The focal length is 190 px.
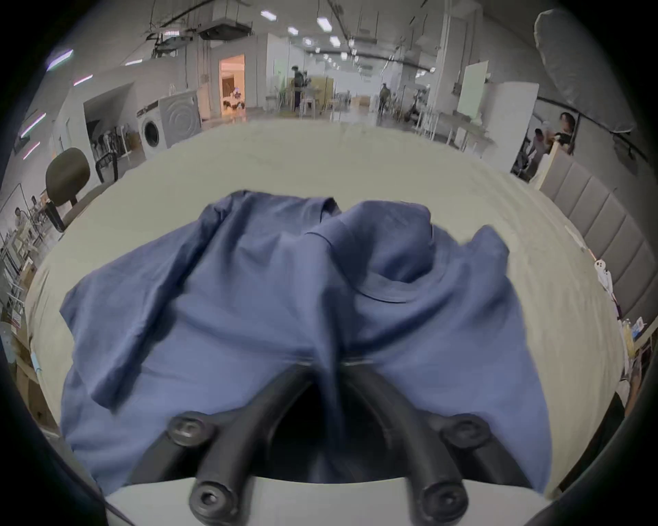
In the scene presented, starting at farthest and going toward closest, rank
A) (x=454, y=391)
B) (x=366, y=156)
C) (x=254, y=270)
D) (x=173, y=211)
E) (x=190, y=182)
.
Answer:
(x=366, y=156) → (x=190, y=182) → (x=173, y=211) → (x=254, y=270) → (x=454, y=391)

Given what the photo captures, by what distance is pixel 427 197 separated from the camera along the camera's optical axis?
10.27 inches

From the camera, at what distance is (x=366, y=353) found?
0.131 metres

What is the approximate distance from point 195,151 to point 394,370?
618mm

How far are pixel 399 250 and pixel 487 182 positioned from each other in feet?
1.670

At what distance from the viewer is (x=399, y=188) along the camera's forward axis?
0.266 meters

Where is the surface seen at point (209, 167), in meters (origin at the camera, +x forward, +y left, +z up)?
(0.298, 0.229, 0.185)

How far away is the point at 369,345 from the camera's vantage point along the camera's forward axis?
0.131 m

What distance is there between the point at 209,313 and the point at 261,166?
254mm

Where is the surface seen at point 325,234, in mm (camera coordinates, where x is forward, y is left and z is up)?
(147, 3, 22)

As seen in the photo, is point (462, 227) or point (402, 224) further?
point (462, 227)

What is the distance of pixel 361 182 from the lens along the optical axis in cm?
26.5

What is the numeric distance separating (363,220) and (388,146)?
1.381 feet

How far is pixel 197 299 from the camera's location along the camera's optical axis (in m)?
0.148

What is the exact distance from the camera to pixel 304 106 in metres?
3.495

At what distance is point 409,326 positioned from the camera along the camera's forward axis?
0.443 ft

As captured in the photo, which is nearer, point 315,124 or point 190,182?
point 190,182

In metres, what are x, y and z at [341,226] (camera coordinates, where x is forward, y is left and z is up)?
(0.153, -0.010, 0.030)

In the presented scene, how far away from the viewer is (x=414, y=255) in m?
0.166

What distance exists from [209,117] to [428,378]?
819.2 centimetres

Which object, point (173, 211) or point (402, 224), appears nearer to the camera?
point (402, 224)

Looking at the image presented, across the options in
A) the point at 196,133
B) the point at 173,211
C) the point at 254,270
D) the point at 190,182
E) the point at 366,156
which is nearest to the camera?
the point at 254,270

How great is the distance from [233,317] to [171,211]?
18.6 cm
